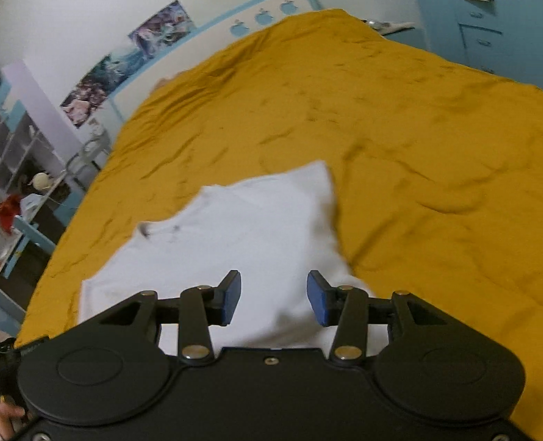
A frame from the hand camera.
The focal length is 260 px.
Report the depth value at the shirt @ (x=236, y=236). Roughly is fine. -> Roughly 339 millimetres.
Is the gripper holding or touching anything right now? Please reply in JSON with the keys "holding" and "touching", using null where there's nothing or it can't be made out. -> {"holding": null, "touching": null}
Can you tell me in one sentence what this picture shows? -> A black two-fingered gripper hovers over a white garment spread out on a bed with a mustard-yellow cover, with pale blue furniture and pictures on the wall in the background.
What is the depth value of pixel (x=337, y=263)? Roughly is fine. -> Roughly 228 millimetres.
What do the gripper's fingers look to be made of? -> Black plastic, it seems
